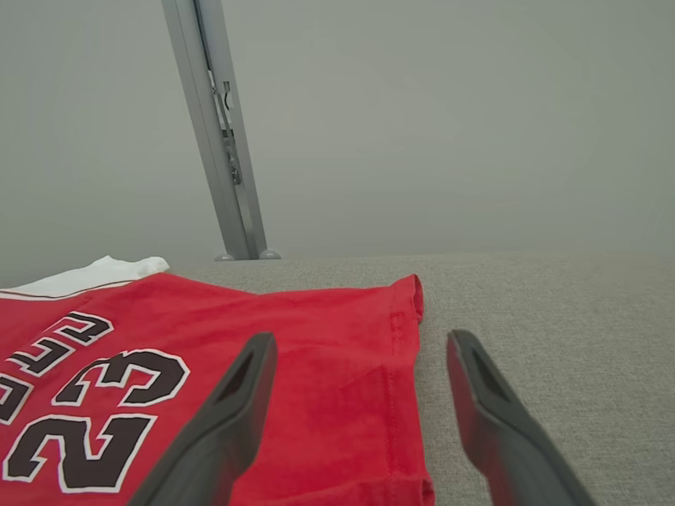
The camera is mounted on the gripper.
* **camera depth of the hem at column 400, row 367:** 21 centimeters.
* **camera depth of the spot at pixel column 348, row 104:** 63 centimeters.
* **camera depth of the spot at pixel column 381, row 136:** 64 centimeters.
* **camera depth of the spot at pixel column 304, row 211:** 71 centimeters.
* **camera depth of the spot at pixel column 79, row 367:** 26 centimeters.
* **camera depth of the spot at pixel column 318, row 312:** 30 centimeters.
